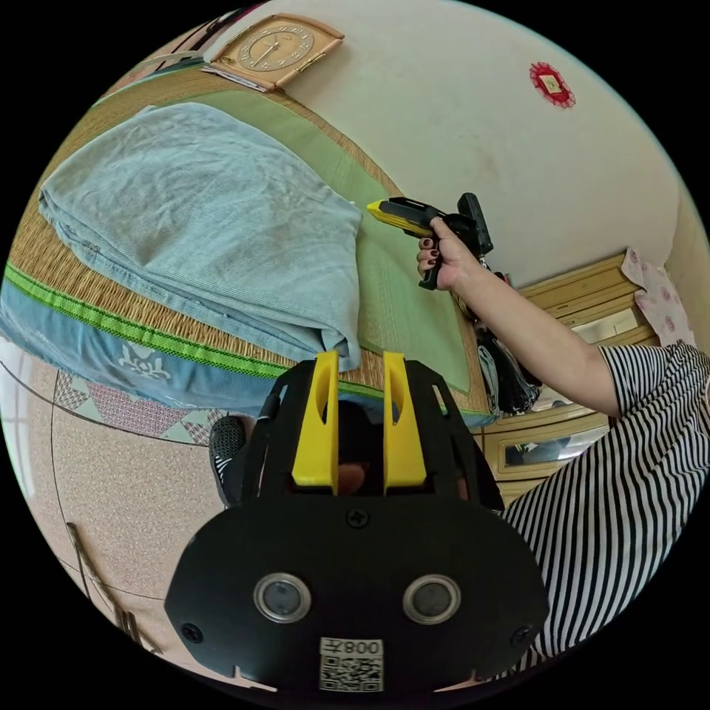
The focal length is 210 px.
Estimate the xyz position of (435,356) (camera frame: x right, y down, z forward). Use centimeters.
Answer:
(23.0, -1.5, 58.0)

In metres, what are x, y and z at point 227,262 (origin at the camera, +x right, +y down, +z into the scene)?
(-0.139, -0.106, 0.183)

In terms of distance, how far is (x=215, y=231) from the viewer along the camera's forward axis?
0.580 feet

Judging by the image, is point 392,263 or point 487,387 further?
point 487,387

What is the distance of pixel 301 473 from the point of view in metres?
0.063

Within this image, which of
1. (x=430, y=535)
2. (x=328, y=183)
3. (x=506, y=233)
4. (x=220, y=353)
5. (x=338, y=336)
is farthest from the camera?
(x=506, y=233)

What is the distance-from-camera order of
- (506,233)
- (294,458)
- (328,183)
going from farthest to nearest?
(506,233) > (328,183) > (294,458)

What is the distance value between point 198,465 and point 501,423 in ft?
6.515

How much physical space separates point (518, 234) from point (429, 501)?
5.657 ft

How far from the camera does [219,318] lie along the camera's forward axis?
18.6 cm

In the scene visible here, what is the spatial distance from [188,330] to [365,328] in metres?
0.260

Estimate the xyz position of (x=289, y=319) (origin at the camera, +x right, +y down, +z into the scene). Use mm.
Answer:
(-74, -46, 218)

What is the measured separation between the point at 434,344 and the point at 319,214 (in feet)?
1.506

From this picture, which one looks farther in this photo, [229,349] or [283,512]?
[229,349]

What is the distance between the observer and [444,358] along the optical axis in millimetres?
628

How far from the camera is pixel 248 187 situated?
0.215 metres

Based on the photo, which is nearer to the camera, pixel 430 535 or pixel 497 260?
pixel 430 535

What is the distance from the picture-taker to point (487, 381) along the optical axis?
110.6 centimetres

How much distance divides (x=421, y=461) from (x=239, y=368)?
0.625 ft

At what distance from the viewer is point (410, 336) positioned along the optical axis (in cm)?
47.3

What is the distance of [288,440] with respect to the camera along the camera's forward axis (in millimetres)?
73

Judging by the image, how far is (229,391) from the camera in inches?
8.58

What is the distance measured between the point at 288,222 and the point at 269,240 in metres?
0.062
